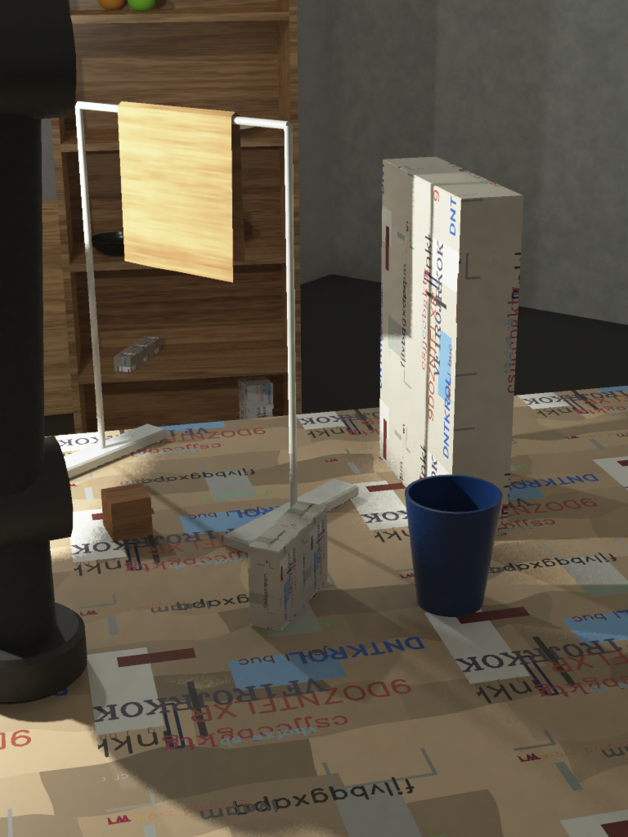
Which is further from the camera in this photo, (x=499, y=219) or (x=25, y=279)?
(x=499, y=219)

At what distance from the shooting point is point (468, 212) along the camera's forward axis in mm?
1041

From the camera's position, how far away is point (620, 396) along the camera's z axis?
1.505m

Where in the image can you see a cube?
(127, 512)

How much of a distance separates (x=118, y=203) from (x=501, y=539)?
221.5cm

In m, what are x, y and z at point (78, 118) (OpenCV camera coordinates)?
(-0.221, -0.282, 1.211)

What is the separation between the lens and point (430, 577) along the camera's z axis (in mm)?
1005

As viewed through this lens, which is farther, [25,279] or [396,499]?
[396,499]

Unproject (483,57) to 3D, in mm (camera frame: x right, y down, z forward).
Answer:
(596, -1267, 4526)

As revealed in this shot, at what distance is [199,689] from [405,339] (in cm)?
43.1

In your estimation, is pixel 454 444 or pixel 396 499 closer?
pixel 454 444

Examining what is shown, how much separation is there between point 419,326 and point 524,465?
0.736 feet

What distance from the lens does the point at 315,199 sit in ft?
16.437

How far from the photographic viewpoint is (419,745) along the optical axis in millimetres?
852

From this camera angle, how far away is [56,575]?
1088 mm

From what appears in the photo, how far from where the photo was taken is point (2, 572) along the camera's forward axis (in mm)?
886

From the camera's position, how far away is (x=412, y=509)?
993 millimetres

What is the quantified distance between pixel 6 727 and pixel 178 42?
2445 millimetres
